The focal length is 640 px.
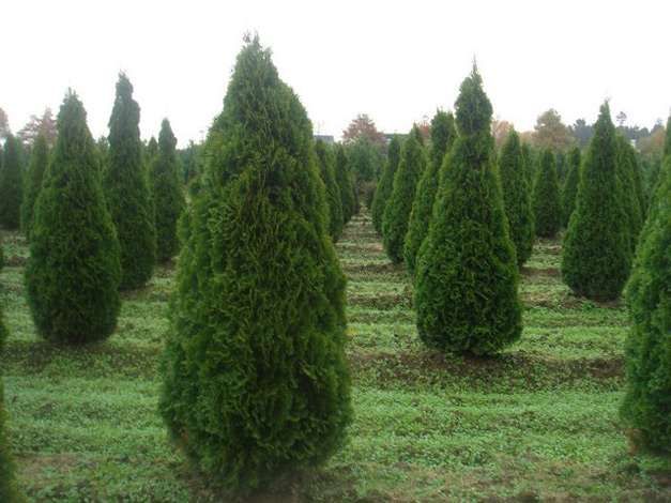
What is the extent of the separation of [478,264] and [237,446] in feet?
20.0

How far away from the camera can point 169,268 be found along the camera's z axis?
64.1 ft

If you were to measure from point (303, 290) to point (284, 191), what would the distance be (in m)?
0.80

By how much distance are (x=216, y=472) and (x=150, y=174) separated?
16.3 metres

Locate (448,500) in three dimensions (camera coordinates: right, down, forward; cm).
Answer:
(92, 203, 523)

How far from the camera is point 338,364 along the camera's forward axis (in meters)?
5.21

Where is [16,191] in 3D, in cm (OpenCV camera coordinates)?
(-1341, -254, 2697)

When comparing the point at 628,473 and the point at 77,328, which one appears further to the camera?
the point at 77,328

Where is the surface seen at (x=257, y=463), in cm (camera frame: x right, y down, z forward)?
(-60, 162, 490)

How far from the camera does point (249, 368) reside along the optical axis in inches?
190

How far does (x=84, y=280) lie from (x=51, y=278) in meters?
0.49

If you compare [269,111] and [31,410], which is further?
[31,410]

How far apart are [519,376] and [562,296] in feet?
21.4

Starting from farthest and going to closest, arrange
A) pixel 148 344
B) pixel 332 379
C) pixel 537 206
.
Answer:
pixel 537 206 → pixel 148 344 → pixel 332 379

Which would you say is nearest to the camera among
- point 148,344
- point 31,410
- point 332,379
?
point 332,379

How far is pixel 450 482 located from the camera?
18.5ft

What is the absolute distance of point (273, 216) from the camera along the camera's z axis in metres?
4.98

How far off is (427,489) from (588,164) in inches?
472

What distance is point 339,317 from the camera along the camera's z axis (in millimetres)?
5328

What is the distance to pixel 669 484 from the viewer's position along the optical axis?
5.55 m

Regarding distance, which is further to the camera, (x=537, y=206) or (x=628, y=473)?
(x=537, y=206)

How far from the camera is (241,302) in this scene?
192 inches

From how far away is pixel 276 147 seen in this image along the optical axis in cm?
510
